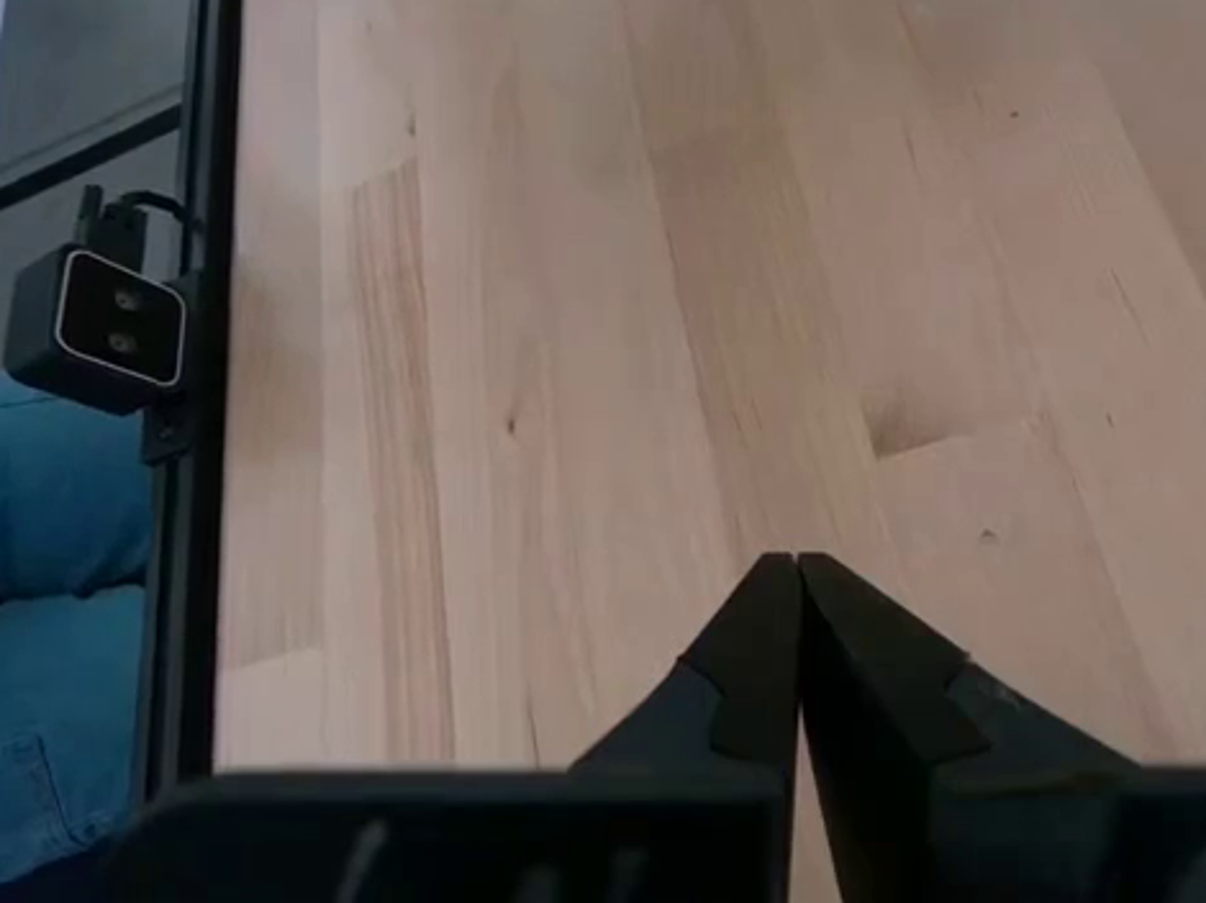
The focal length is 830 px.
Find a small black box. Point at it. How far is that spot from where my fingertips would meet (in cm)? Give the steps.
Where the fingertips would meet: pixel (805, 583), depth ~ 10.9 cm
Small black box: pixel (101, 321), depth ~ 28.9 cm
Ahead = object depth - fingertip depth = 28.9 - 10.9 = 18.0 cm
Right of the fingertips ~ -23.0 cm
Down from the fingertips ~ -6.1 cm
Straight-line distance = sqrt(ahead**2 + right**2 + down**2) = sqrt(18.0**2 + (-23.0)**2 + (-6.1)**2) = 29.8 cm
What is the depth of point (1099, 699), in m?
0.197
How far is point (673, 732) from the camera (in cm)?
6.1
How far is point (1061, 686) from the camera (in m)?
0.201
